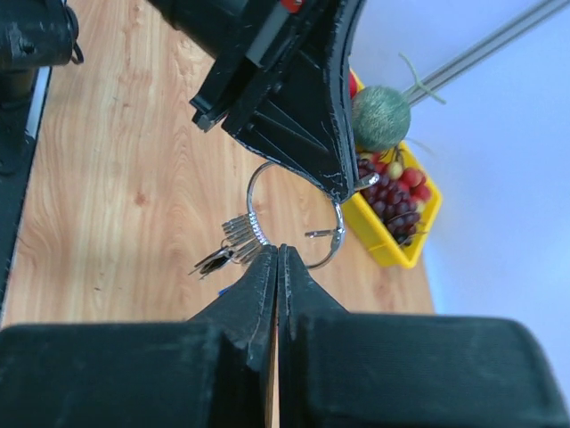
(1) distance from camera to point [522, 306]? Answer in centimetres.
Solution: 67.2 cm
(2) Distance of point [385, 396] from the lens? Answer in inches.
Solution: 1.2 in
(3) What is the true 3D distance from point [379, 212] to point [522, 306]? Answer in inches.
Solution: 12.0 in
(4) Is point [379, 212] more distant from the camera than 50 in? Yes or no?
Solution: no
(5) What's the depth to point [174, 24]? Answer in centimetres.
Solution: 19.1 cm
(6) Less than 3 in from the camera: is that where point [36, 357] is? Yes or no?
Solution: yes
